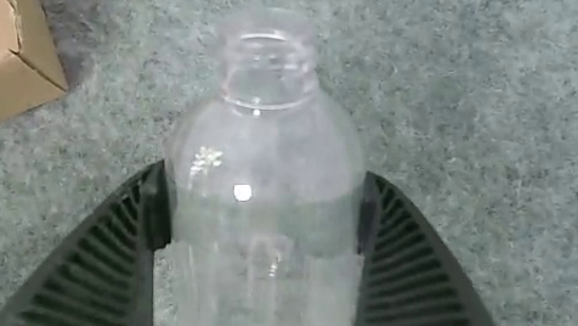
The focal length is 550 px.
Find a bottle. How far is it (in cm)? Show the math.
Pixel: (265, 158)
Endpoints: (173, 198), (360, 198)
Span in pixels = 360 - 173 = 187 px
True span: about 4.6 cm
Distance from the camera = focal length * true span / span in pixels = 550 * 4.6 / 187 = 13.5 cm
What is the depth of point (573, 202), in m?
0.23
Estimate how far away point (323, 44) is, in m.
0.25
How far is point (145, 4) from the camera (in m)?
0.26
